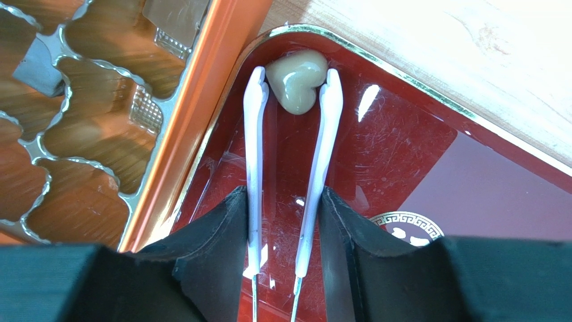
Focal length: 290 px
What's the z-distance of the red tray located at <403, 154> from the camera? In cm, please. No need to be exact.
14
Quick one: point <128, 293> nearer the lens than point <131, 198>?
yes
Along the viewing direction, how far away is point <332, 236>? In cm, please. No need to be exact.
9
